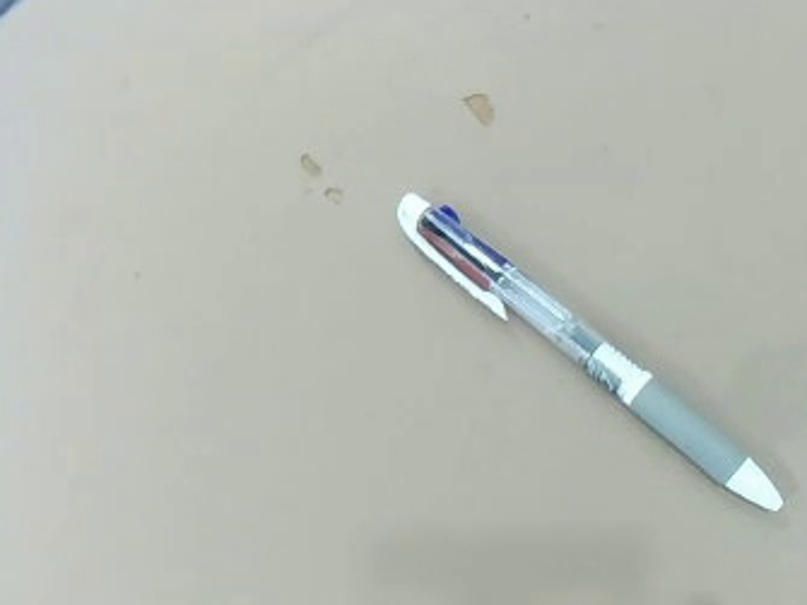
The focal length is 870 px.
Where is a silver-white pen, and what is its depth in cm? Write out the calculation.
Location: (584, 348)
Opposite edges: (403, 203), (774, 511)
Size in the image = sqrt((774 - 403)**2 + (511 - 203)**2) = 482 px
True size ~ 14.1 cm
Distance = focal length * true size / size in the image = 870 * 14.1 / 482 = 25.5 cm
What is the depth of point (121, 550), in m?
0.266
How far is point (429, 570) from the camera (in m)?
0.250
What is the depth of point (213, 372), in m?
0.267
